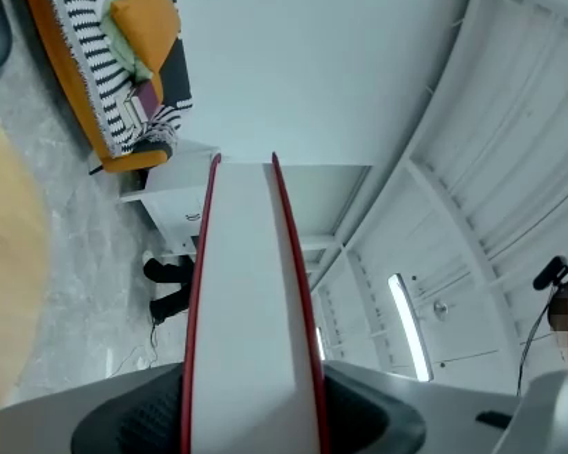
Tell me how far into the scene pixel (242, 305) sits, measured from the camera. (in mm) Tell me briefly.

From the viewpoint of this photo, pixel (242, 305) is 98 millimetres away.

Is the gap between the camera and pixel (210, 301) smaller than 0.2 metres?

Yes

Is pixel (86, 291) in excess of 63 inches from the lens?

No

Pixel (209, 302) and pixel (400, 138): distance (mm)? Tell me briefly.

The 3D distance between pixel (209, 302) and pixel (400, 138) comes to 2564 millimetres.

